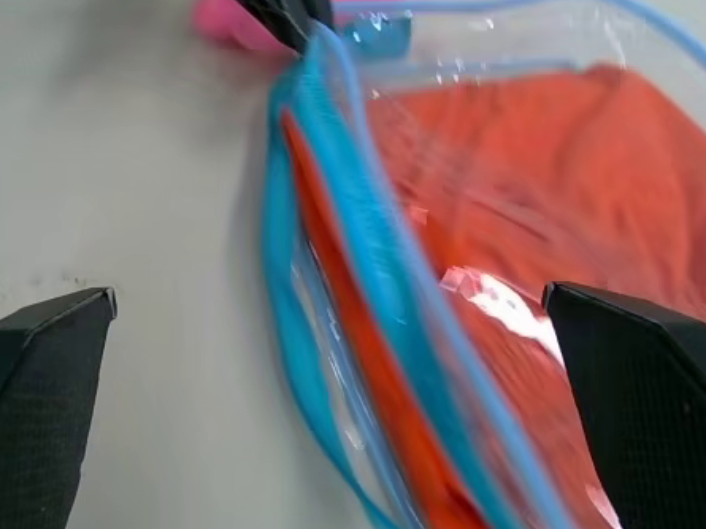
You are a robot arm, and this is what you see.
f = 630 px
**Question:** Of the surface at 286,450 and the surface at 294,16, which is a longer way from the camera?
**Answer:** the surface at 294,16

**Question:** depth of the surface at 322,456
**Answer:** 189 millimeters

**Question:** What's the as-the-crow-flies distance from the surface at 294,16 to the surface at 351,447?
**Answer:** 151 millimeters

**Question:** Please tell me the depth of the surface at 260,474 as seen from the camera.
**Answer:** 185 millimeters

**Question:** Guess how far the surface at 590,270 is from the lens.
**Answer:** 233 millimeters

**Question:** Does the surface at 45,377 fall at a range of less than 150 millimeters from the camera?
**Answer:** yes

**Question:** How far is the surface at 260,474 to the surface at 286,450?
**Answer:** 10 millimeters

**Question:** What depth would a depth sensor at the camera report for the surface at 351,447?
**Answer:** 184 millimeters

